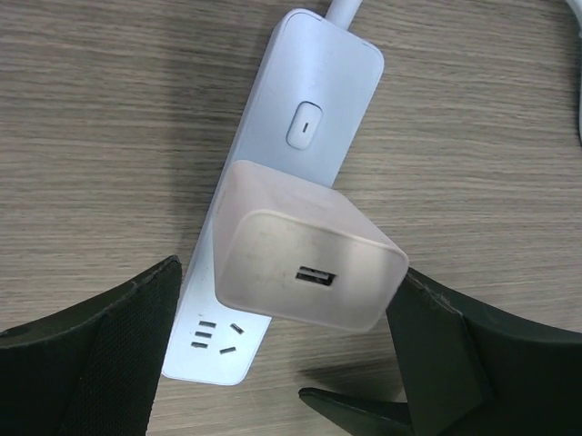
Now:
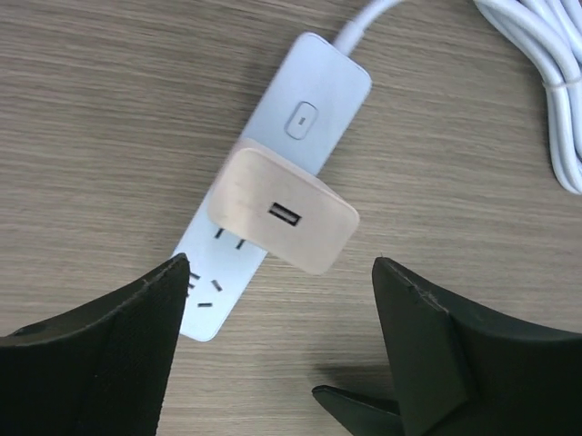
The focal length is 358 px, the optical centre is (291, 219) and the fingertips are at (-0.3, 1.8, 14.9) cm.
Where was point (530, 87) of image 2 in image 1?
[563, 38]
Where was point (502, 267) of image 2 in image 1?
[519, 248]
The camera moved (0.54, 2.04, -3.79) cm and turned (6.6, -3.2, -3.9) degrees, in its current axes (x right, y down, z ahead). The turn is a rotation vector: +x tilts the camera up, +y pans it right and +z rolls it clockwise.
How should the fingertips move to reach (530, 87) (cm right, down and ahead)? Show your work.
Match in image 1: (563, 38)
Lens distortion: small
Without the rotation = (563, 38) rotated by (-6.6, 3.2, 3.9) degrees = (592, 99)
Disparity in x = 592 - 530 = 62 px
Pixels from centre = 592 - 291 = 301 px
Depth = (focal length * move right - pixels from centre * move ahead) / disparity = (358 * 0.54 - 301 * (-3.79)) / 62 = (193.32 - (-1140.79)) / 62 = 1334.11 / 62 = 21.5 cm
Right of the camera: about 14.5 cm
Down from the camera: about -8.1 cm
Offset = (right, down, depth) - fingertips = (14.5, -8.1, 21.5) - (-0.3, 1.8, 14.9) = (14.8, -9.9, 6.6) cm
If I closed now, would that point be between the fingertips? no
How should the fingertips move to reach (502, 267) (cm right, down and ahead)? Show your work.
Match in image 1: (519, 248)
Lens distortion: small
Without the rotation = (519, 248) rotated by (-6.6, 3.2, 3.9) degrees = (549, 309)
Disparity in x = 549 - 502 = 47 px
Pixels from centre = 549 - 291 = 258 px
Depth = (focal length * move right - pixels from centre * move ahead) / disparity = (358 * 0.54 - 258 * (-3.79)) / 47 = (193.32 - (-977.82)) / 47 = 1171.14 / 47 = 24.9 cm
Right of the camera = (x - centre x) * depth / focal length = (502 - 291) * 24.9 / 358 = 14.7 cm
Down from the camera = (y - centre y) * depth / focal length = (267 - 219) * 24.9 / 358 = 3.3 cm
Offset = (right, down, depth) - fingertips = (14.7, 3.3, 24.9) - (-0.3, 1.8, 14.9) = (15.0, 1.5, 10.0) cm
If I closed now, would that point be between the fingertips? no
